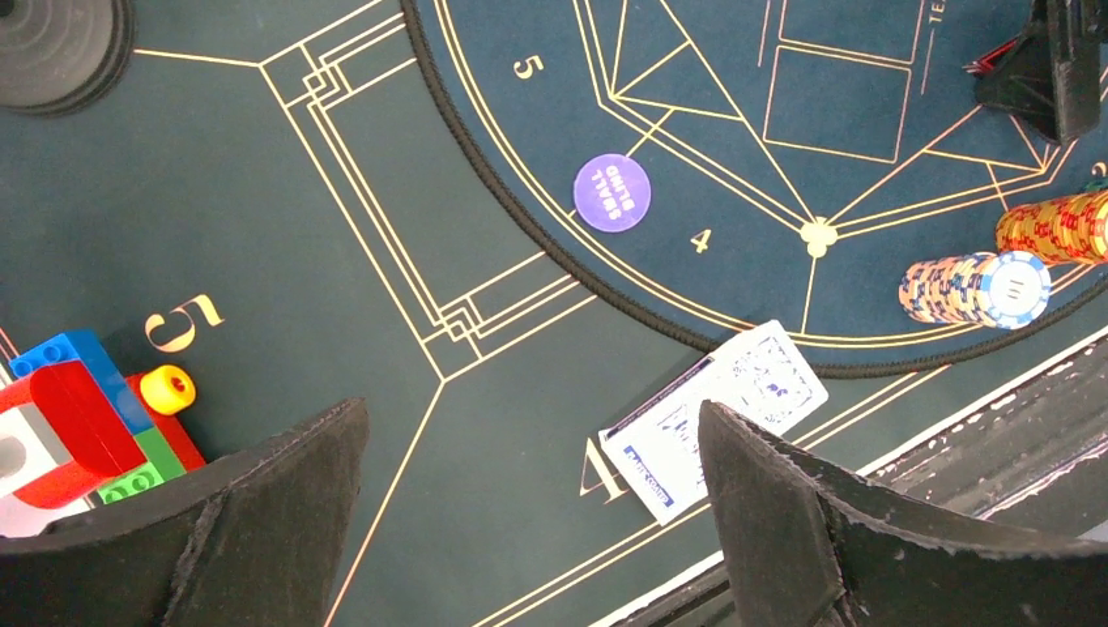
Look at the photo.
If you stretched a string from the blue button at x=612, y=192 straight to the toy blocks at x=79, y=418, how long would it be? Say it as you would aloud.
Three hundred three millimetres

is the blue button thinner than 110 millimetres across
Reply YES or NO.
YES

